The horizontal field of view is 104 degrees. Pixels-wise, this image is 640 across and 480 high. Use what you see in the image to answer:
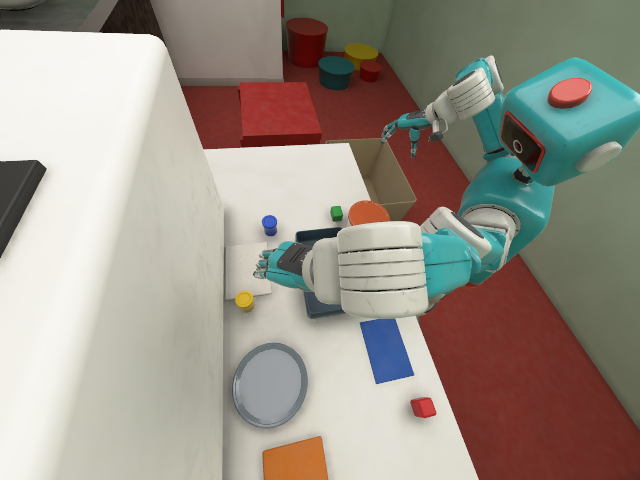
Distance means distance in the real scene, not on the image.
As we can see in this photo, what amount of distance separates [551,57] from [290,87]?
5.140 ft

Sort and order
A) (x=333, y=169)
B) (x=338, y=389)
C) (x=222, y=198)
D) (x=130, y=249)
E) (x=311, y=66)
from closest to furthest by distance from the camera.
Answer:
(x=130, y=249) → (x=338, y=389) → (x=222, y=198) → (x=333, y=169) → (x=311, y=66)

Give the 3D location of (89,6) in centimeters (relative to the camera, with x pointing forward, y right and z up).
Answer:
(106.8, -98.8, 100.1)

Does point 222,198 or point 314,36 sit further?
point 314,36

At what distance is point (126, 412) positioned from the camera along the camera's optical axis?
7.74 inches

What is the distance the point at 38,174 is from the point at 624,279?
2.117 metres

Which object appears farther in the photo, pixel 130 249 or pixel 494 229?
pixel 494 229

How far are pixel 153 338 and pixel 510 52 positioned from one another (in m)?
2.509

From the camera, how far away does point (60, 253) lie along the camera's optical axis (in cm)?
18.1

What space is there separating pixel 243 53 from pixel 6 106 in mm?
2779

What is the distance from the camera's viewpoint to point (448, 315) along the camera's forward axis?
60.00 inches

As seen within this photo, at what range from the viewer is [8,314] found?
0.157 m

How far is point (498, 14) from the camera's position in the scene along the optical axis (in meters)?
1.772

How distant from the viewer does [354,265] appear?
15.7 centimetres

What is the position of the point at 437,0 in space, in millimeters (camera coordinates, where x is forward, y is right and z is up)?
(2322, 1095, 2232)

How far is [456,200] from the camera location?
80.93 inches

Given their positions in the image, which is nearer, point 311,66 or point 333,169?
point 333,169

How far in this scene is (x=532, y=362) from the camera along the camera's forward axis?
1.423m

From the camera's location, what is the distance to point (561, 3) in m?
1.410

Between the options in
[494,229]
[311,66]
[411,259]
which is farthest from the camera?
[311,66]

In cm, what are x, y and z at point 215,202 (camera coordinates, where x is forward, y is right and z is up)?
(60.7, -25.5, 9.1)

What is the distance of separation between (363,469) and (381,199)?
5.500ft

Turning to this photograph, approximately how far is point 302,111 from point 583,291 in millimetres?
1914
